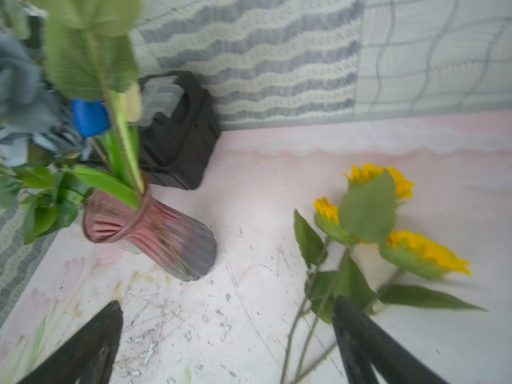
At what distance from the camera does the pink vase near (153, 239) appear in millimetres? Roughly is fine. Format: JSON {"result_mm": 300}
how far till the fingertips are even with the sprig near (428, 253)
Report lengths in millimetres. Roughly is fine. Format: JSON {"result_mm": 126}
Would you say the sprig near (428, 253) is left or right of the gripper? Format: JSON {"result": "right"}
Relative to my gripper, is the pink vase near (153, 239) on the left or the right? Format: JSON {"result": "left"}
